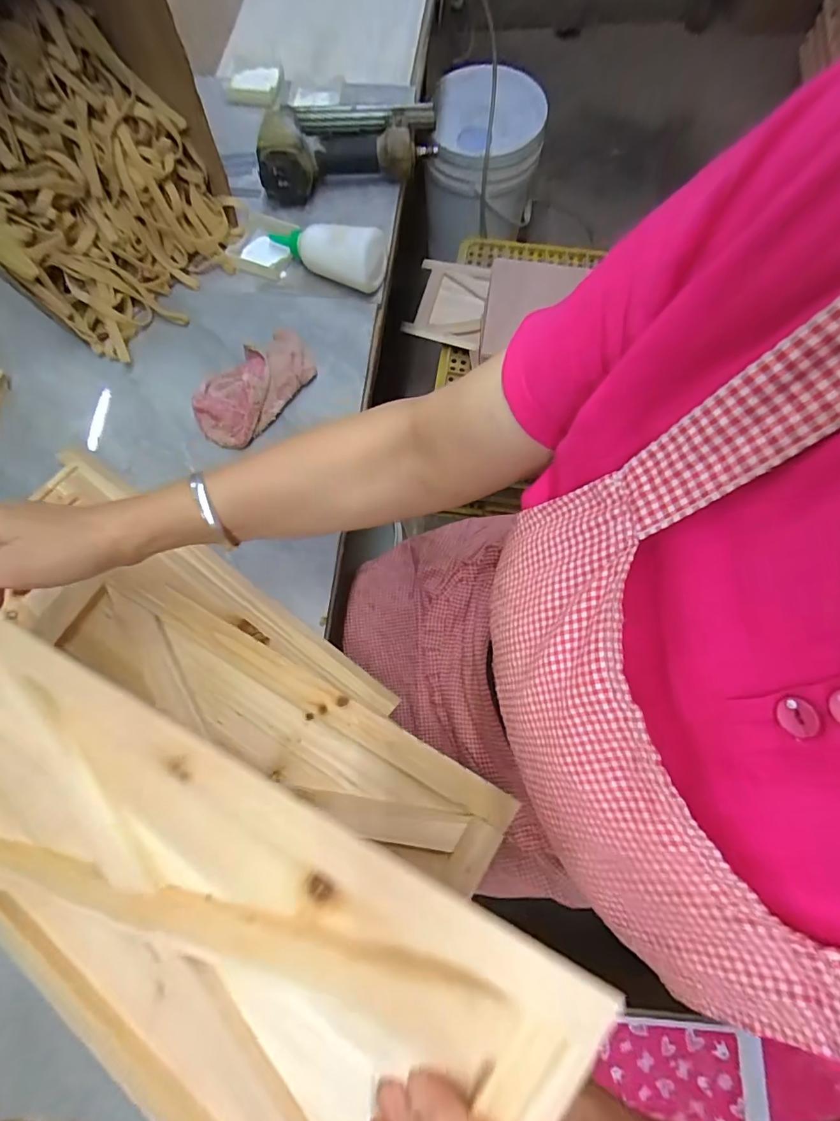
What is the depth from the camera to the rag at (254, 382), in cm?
52.9
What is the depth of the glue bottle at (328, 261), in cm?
57.8
